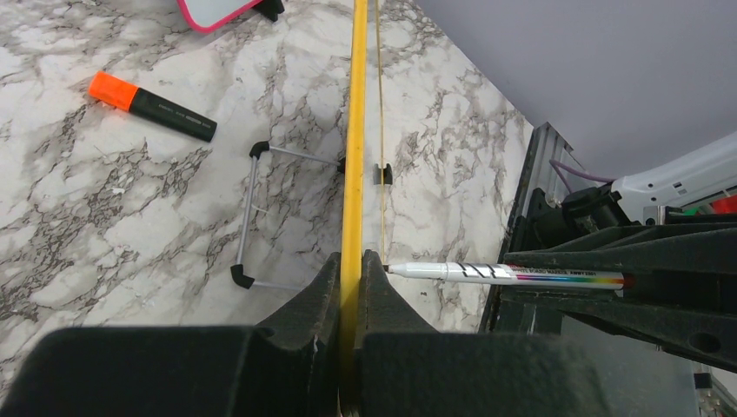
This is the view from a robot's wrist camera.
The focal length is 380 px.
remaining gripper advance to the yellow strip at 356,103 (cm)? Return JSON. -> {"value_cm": 4.4}
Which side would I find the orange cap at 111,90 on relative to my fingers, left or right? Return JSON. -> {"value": "left"}
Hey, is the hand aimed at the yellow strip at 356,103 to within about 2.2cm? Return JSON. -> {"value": false}
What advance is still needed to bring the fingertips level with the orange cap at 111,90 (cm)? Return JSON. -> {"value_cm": 21.2}
